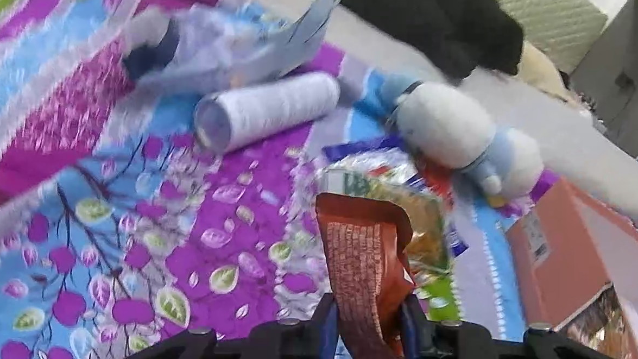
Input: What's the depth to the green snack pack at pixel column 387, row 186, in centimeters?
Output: 43 centimeters or so.
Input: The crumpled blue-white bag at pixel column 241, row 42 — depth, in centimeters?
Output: Estimated at 42 centimeters.
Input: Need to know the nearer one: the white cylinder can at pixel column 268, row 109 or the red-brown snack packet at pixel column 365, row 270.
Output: the red-brown snack packet
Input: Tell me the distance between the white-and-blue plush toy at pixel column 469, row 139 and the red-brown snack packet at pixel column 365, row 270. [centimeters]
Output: It comes to 40 centimeters.
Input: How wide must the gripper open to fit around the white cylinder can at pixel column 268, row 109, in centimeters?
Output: It measures about 5 centimeters.
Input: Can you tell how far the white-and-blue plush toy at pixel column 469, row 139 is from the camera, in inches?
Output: Approximately 20 inches.
